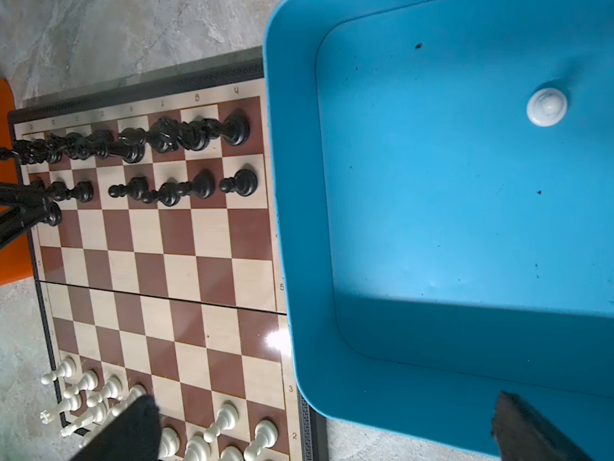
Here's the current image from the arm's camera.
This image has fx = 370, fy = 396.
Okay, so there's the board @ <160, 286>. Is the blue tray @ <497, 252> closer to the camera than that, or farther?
Closer.
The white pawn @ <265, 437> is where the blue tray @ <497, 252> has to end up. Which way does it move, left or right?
Left.
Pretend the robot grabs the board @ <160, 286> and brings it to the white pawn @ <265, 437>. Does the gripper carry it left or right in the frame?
Right.
